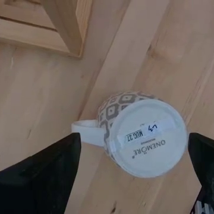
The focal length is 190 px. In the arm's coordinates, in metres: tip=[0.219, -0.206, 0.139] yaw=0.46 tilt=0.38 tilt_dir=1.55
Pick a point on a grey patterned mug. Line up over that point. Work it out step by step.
Grey patterned mug: pixel (145, 136)
Spot straight below the gripper: (122, 132)
Offset right in the image: about 0.019 m
Offset up in the image: about -0.005 m
Image right, in the arm's axes = (cos(yaw), sin(yaw)) = (cos(0.46), sin(0.46)) = (0.896, 0.444)
Image up, in the arm's axes = (-sin(yaw), cos(yaw)) = (-0.444, 0.896)
Move = offset right * image right + offset up * image up = 0.019 * (0.896, 0.444) + (-0.005) * (-0.444, 0.896) = (0.019, 0.004) m
Goal = tip + move = (0.219, -0.206) + (0.019, 0.004) = (0.238, -0.202) m
Length of the move = sqrt(0.019^2 + 0.004^2) = 0.019 m
Lined up before the move (within 0.02 m)? 0.019 < 0.02, so yes
